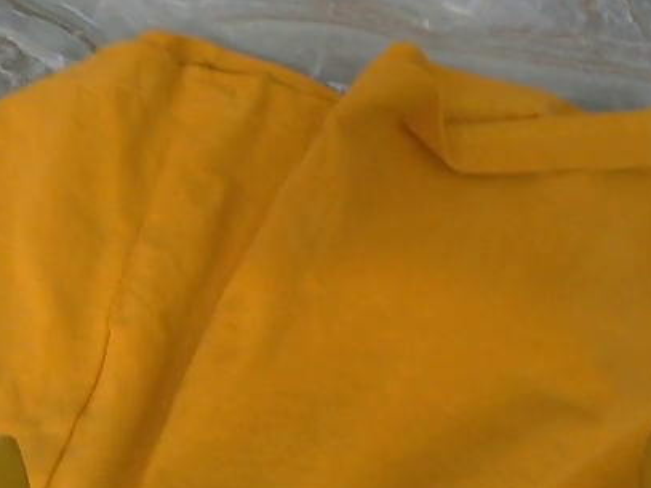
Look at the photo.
distance from camera to the spot at 202,37? -> 11.0 inches
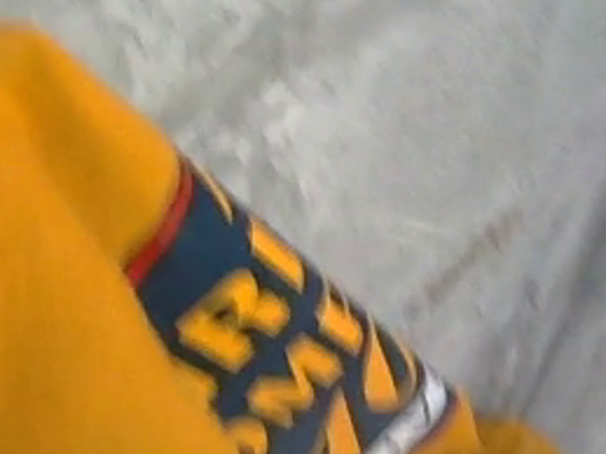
distance from camera to the spot at 321,331? -> 7.5 inches
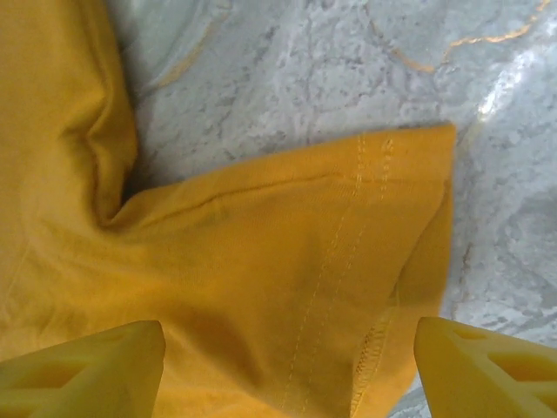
distance from camera to the spot at 122,50? -> 3.3 inches
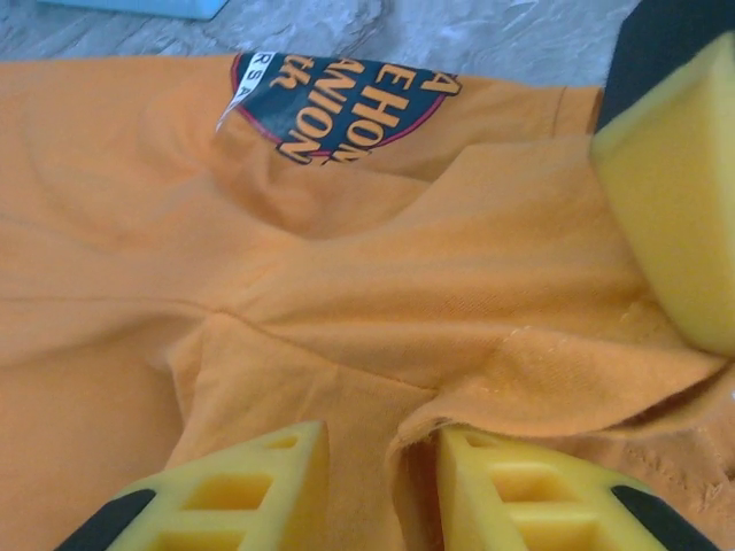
distance from camera to the spot at 597,132? -> 3.0 inches
